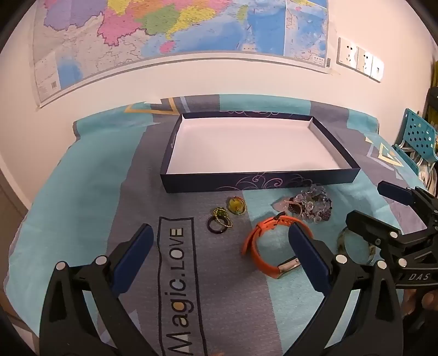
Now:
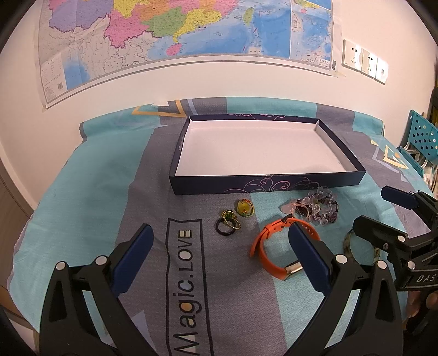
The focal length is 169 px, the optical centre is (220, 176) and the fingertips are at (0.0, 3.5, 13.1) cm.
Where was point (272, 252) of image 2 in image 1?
[265, 250]
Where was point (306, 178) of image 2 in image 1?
[299, 175]
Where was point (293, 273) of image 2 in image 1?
[286, 272]
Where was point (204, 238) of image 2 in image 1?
[195, 237]
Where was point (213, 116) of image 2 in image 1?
[205, 114]
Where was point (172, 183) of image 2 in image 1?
[164, 181]
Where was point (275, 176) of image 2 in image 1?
[267, 174]
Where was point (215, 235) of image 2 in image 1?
[206, 233]
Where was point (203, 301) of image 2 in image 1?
[195, 301]
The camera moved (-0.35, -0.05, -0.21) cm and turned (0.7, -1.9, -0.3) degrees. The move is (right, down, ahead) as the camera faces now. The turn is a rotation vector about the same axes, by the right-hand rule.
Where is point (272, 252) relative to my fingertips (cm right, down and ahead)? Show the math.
Match in image 1: (265, 250)
Lens distortion: too large to triangulate
Estimated depth ≈ 15.5 cm
Right of the camera ≈ 5.3 cm
Down from the camera ≈ 7.7 cm
From the fingertips = (right, down, depth) - fingertips = (5.3, 7.7, 15.5) - (0.0, 3.5, 13.1) = (5.3, 4.2, 2.4) cm
If I closed now, would that point be between the fingertips? no
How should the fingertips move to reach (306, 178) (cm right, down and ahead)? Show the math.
Match in image 1: (299, 175)
Lens distortion: small
With the camera's turn undone = (299, 175) rotated by (-0.7, 1.9, 0.3) degrees = (306, 178)
Shift in x = 306 - 306 = 0 px, too small to triangulate
Estimated depth ≈ 20.1 cm
Right of the camera ≈ 11.3 cm
Down from the camera ≈ 0.2 cm
From the fingertips = (right, down, depth) - fingertips = (11.3, 0.2, 20.1) - (0.0, 3.5, 13.1) = (11.3, -3.3, 7.0) cm
If I closed now, would that point be between the fingertips? no
